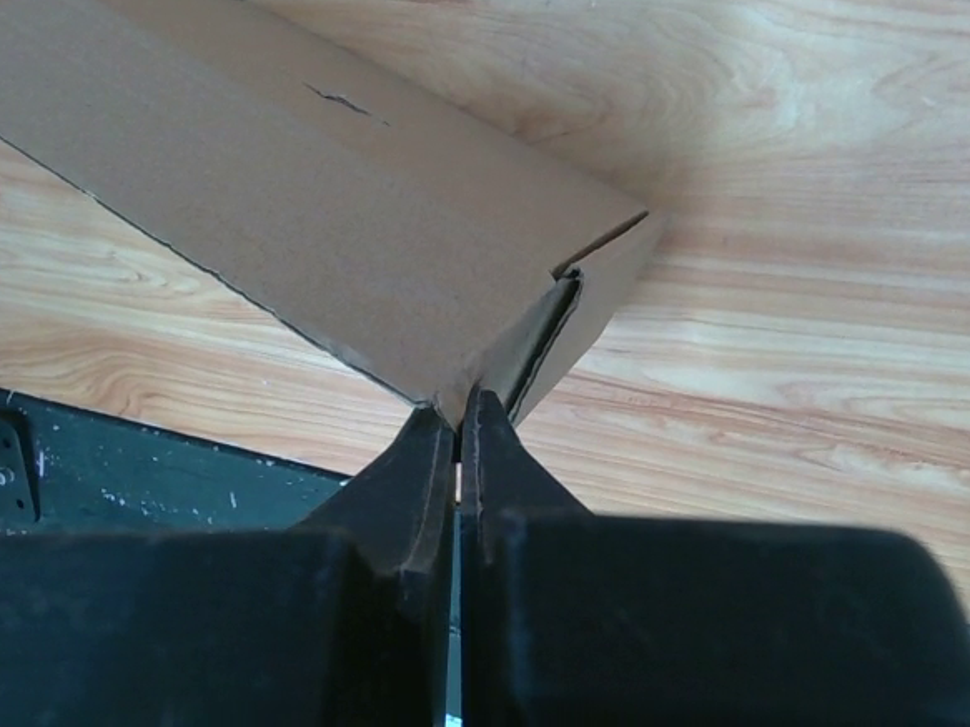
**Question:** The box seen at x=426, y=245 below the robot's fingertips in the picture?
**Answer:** no

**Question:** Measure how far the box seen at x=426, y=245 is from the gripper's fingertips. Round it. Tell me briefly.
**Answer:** approx 0.03 meters

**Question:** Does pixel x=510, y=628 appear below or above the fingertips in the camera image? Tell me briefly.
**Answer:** Pixel x=510, y=628 appears below the fingertips in the camera image.

